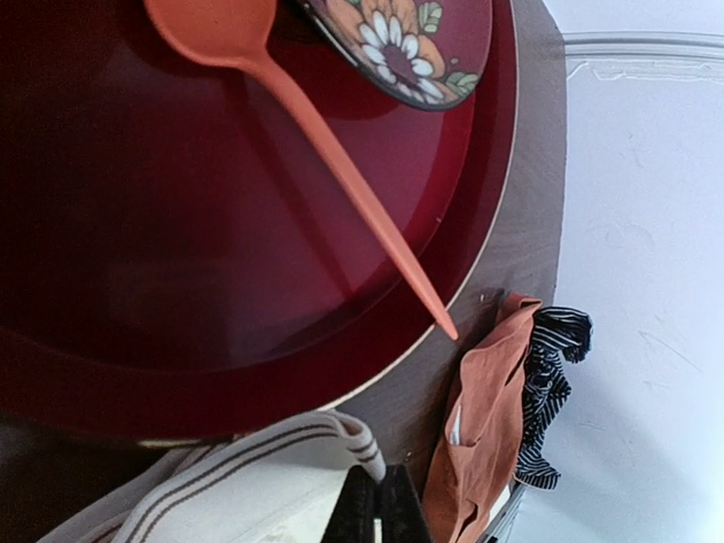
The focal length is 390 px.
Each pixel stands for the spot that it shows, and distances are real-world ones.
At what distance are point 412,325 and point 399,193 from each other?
59mm

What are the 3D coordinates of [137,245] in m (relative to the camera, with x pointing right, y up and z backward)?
(-0.058, 0.007, -0.089)

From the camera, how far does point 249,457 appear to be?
0.307 feet

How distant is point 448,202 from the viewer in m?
0.20

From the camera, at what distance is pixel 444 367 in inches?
9.16

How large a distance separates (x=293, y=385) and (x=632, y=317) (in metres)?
0.53

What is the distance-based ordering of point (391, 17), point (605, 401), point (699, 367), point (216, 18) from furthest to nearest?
point (605, 401) > point (699, 367) > point (391, 17) > point (216, 18)

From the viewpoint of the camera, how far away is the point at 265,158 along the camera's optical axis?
0.378 feet

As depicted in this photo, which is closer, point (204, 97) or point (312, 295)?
point (204, 97)

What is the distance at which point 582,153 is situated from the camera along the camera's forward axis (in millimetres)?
472

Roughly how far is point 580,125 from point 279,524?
575 mm

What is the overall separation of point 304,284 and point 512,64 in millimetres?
180

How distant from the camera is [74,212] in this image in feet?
0.24

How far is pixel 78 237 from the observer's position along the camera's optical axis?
0.08 m

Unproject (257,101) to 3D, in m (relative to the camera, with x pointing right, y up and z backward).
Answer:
(-0.033, 0.053, -0.109)

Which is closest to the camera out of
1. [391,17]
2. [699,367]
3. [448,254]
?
[391,17]

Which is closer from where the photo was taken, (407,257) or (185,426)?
(185,426)

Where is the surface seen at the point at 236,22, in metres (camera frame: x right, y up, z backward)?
(-0.034, 0.067, -0.086)

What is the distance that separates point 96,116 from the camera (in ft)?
0.24

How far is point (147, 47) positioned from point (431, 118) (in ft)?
0.46

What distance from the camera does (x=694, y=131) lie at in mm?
355

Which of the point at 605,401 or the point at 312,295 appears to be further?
the point at 605,401

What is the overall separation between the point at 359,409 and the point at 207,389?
3.51 inches
